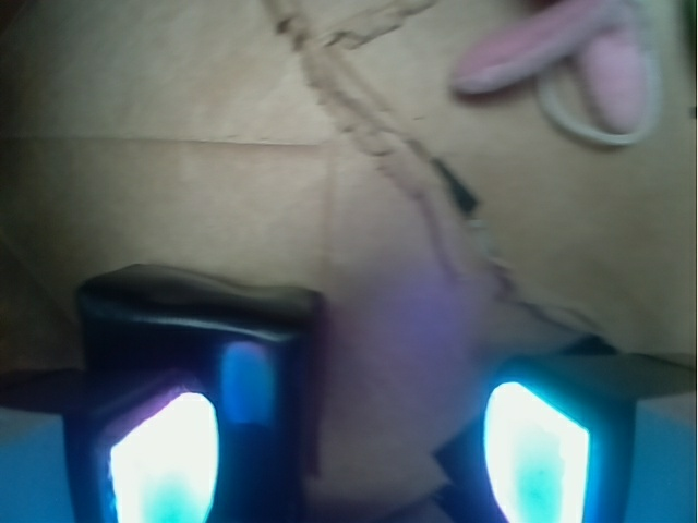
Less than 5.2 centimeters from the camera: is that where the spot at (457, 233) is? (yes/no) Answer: No.
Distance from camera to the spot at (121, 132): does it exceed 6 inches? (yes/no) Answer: No.
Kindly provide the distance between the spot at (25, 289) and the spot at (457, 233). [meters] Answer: The distance is about 0.109 meters.
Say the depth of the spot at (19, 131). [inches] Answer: It's about 3.1 inches away.
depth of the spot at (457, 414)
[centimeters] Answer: About 8.5 centimeters.
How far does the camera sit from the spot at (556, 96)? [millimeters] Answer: Estimated at 71 millimeters.
